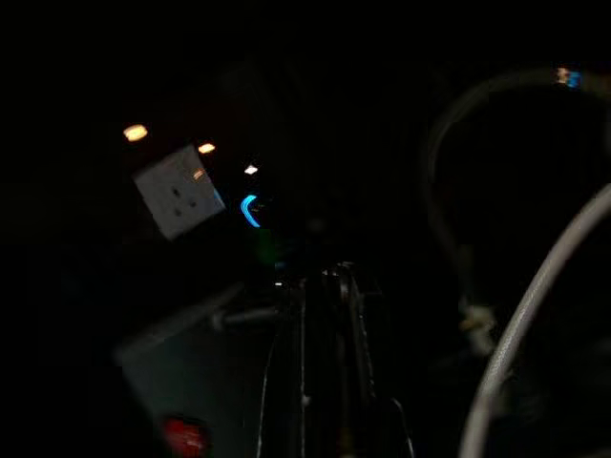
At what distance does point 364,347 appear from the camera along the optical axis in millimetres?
78

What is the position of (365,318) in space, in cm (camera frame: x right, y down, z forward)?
(1.3, 2.1, 8.3)

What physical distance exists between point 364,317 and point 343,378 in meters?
0.014

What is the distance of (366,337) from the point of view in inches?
3.12

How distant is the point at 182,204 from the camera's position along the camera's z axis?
0.483m

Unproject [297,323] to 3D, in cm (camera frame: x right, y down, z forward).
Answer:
(-0.1, 2.2, 8.5)

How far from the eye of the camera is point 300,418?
6.6cm

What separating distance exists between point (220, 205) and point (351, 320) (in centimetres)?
41.6

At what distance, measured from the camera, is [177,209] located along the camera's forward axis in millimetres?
484

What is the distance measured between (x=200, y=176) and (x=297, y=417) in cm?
44.9

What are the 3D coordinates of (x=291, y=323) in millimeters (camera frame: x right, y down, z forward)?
(-3, 22, 85)

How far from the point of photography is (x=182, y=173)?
0.487m

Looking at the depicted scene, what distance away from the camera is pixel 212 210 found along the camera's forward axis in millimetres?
481

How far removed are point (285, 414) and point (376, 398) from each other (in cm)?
1.7

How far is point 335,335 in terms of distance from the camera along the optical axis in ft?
0.277

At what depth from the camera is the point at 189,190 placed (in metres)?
0.485
